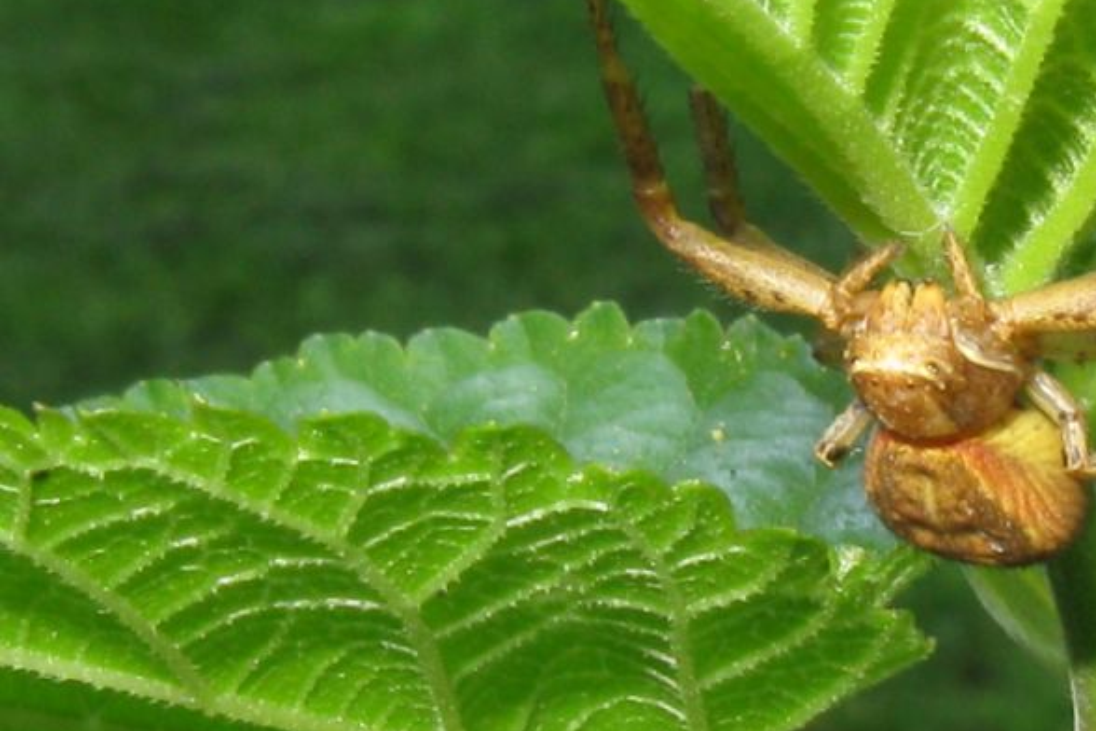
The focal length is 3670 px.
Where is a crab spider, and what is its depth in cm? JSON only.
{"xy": [968, 342], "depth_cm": 9.4}
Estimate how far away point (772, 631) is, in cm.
9.0
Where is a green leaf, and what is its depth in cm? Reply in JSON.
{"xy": [589, 401], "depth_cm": 11.0}
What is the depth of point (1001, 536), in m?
0.091
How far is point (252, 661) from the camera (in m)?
0.091
